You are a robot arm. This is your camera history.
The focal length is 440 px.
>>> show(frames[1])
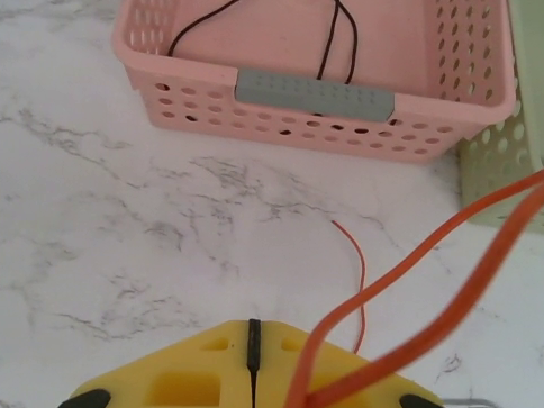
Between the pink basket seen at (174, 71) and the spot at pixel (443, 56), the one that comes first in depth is the pink basket seen at (174, 71).
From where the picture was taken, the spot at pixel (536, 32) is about 36 cm away.
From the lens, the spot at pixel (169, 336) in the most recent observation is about 25 cm away.
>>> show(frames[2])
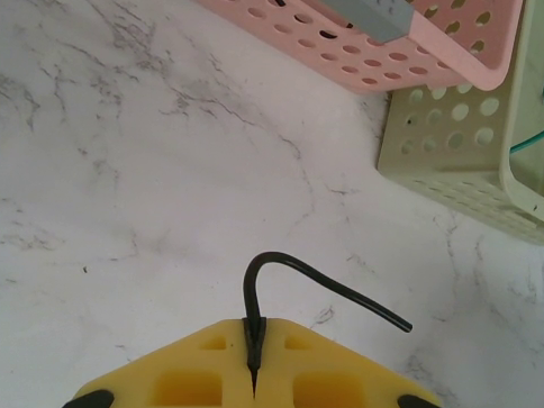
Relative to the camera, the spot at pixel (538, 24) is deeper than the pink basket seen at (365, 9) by 22 cm.
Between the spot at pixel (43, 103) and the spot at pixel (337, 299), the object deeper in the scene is the spot at pixel (337, 299).
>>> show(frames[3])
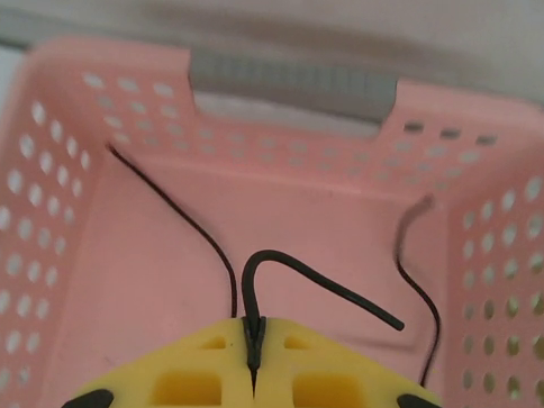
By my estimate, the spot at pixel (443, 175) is 21 cm from the camera.
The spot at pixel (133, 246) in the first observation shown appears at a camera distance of 26 cm.
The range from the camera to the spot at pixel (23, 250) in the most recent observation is 17 cm.
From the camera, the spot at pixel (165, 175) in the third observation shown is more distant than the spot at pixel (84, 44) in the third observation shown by 7 cm.
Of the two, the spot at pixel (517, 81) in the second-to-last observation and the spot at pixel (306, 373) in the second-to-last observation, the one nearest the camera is the spot at pixel (306, 373) in the second-to-last observation.
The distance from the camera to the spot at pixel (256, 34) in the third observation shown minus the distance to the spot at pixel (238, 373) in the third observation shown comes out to 18 cm.
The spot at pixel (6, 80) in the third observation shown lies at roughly 25 cm from the camera.
